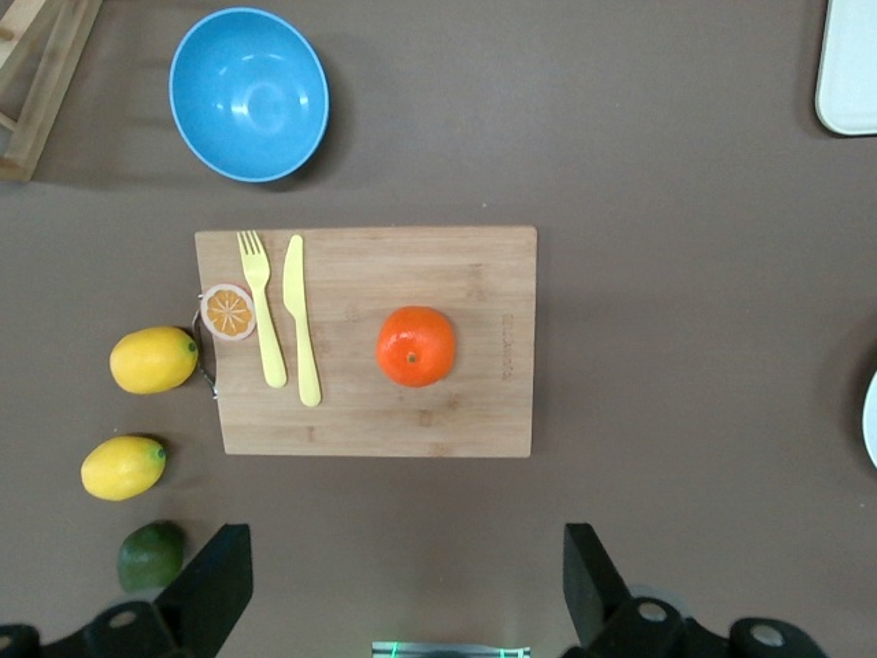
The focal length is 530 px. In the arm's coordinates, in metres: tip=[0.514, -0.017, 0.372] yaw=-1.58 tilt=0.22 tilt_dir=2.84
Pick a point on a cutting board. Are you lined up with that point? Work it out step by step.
Cutting board: at (473, 273)
Spot straight below the gripper: (455, 288)
Error right in the picture ~ 0.017 m
Error up in the picture ~ 0.015 m
Picture right, in the arm's axes = (cos(yaw), sin(yaw)) = (cos(-1.58), sin(-1.58)) = (-0.009, -1.000)
Picture up, in the arm's axes = (-sin(yaw), cos(yaw)) = (1.000, -0.009)
Move = error right * picture right + error up * picture up = 0.017 * (-0.009, -1.000) + 0.015 * (1.000, -0.009) = (0.015, -0.017) m
Target = tip + move = (0.514, -0.017) + (0.015, -0.017) = (0.529, -0.034) m
Distance to move = sqrt(0.015**2 + (-0.017)**2) = 0.023 m
Lined up (within 0.02 m)? 0.023 >= 0.02, so no
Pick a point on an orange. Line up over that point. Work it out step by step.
Orange: at (415, 352)
Spot straight below the gripper: (455, 288)
Error right in the picture ~ -0.034 m
Error up in the picture ~ -0.045 m
Picture right, in the arm's axes = (cos(yaw), sin(yaw)) = (cos(-1.58), sin(-1.58)) = (-0.009, -1.000)
Picture up, in the arm's axes = (-sin(yaw), cos(yaw)) = (1.000, -0.009)
Move = error right * picture right + error up * picture up = -0.034 * (-0.009, -1.000) + (-0.045) * (1.000, -0.009) = (-0.045, 0.034) m
Target = tip + move = (0.514, -0.017) + (-0.045, 0.034) = (0.469, 0.017) m
Distance to move = sqrt((-0.045)**2 + 0.034**2) = 0.056 m
Lined up already (within 0.02 m)? 0.056 >= 0.02, so no
